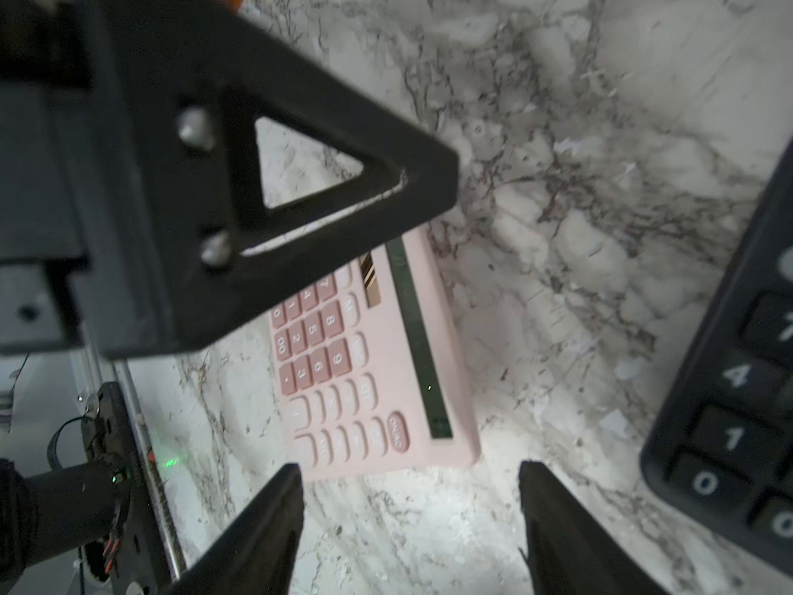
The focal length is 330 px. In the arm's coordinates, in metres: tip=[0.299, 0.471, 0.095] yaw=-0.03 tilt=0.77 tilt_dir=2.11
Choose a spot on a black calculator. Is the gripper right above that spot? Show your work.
Black calculator: at (759, 453)
Spot straight below the gripper: (448, 454)
Gap right in the picture ≈ 0.092 m
Gap up in the picture ≈ 0.009 m
Picture right, in the arm's axes = (cos(yaw), sin(yaw)) = (cos(-0.03), sin(-0.03)) = (1.000, -0.030)
Picture up, in the arm's axes = (-sin(yaw), cos(yaw)) = (0.030, 1.000)
Move = gap right * picture right + gap up * picture up = 0.092 * (1.000, -0.030) + 0.009 * (0.030, 1.000) = (0.092, 0.006) m
New position = tip + move = (0.299, 0.471) + (0.092, 0.006) = (0.391, 0.477) m
Distance to move = sqrt(0.092^2 + 0.006^2) = 0.092 m
Lined up (within 0.02 m)? 0.092 >= 0.02, so no
